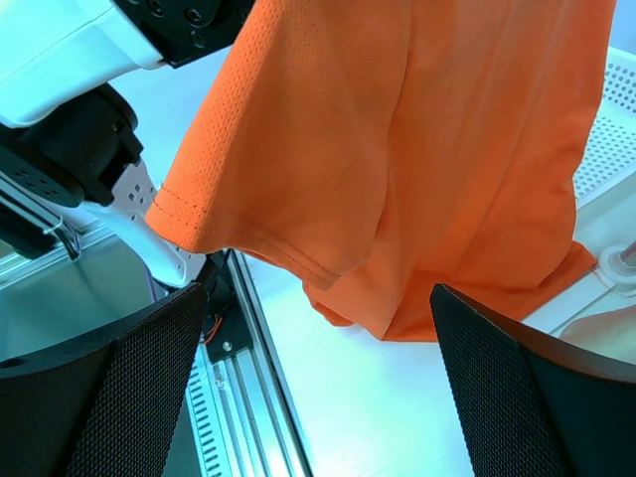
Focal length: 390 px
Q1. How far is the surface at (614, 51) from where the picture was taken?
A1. 24.6in.

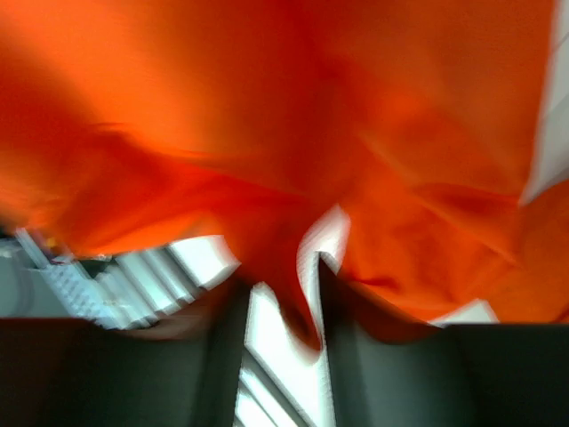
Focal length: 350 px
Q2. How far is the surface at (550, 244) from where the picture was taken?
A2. 11.2in.

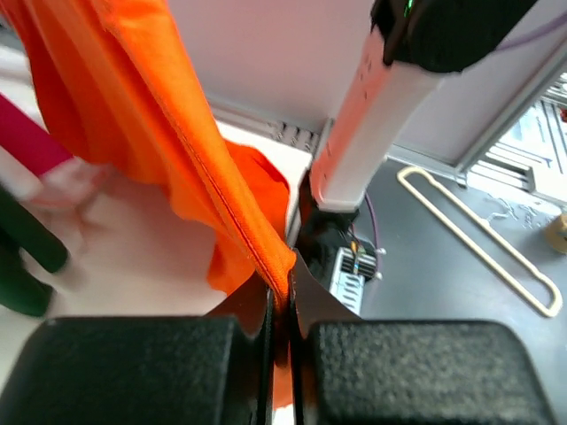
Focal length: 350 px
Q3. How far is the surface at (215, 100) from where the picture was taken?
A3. 28.7in.

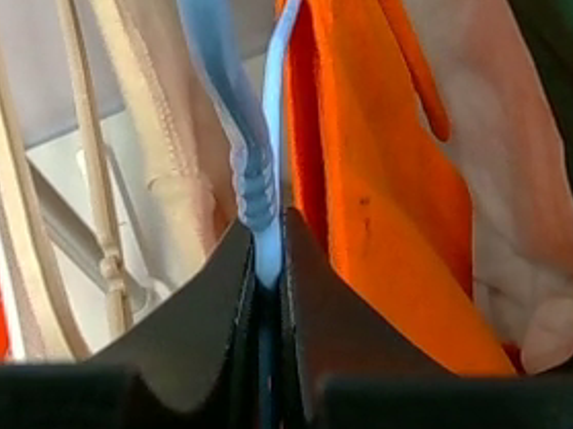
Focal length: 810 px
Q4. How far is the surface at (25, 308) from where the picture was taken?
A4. 24.6in.

